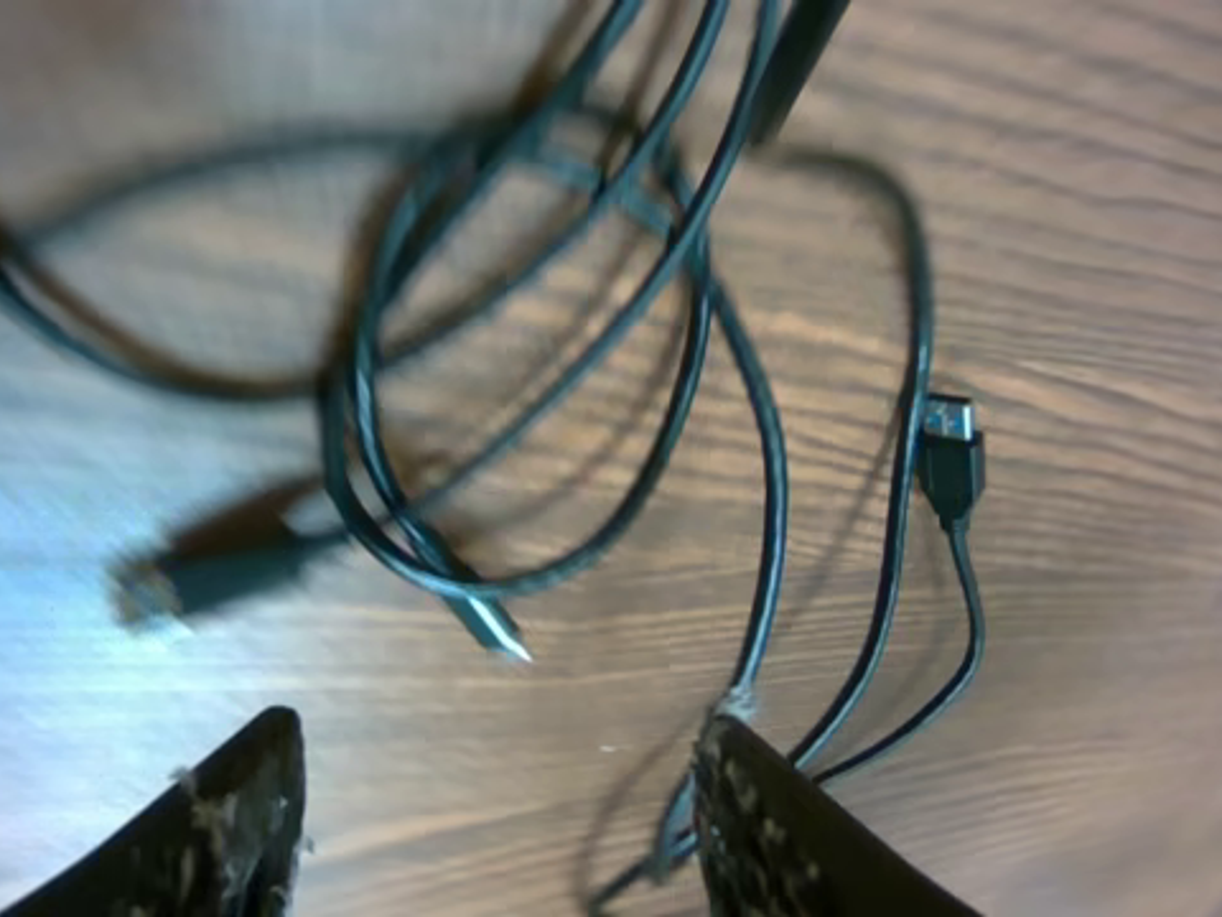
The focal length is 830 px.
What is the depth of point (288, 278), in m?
0.16
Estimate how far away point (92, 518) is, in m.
0.17
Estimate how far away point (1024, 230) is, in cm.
22.2
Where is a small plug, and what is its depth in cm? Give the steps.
Pixel: (950, 436)
Opposite edges: (920, 462), (983, 462)
Size in the image = 983 - 920 = 63 px
True size ≈ 1.8 cm
Distance = focal length · true size / size in the image = 830 · 1.8 / 63 = 23.7 cm
